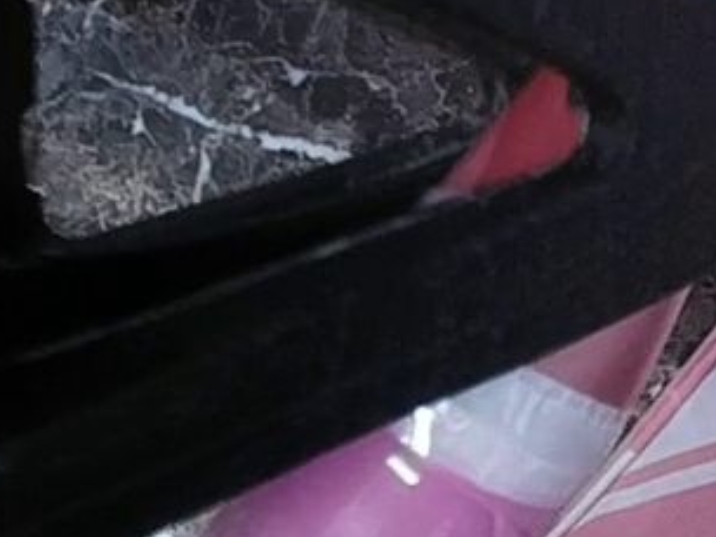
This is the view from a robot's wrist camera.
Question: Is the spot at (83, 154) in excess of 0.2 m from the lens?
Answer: yes

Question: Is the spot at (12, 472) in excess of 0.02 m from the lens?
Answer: yes

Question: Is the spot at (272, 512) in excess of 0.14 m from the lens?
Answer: no

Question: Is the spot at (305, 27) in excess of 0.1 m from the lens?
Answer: yes

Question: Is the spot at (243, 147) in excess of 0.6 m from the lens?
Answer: no

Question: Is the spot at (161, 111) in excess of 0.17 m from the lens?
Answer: yes

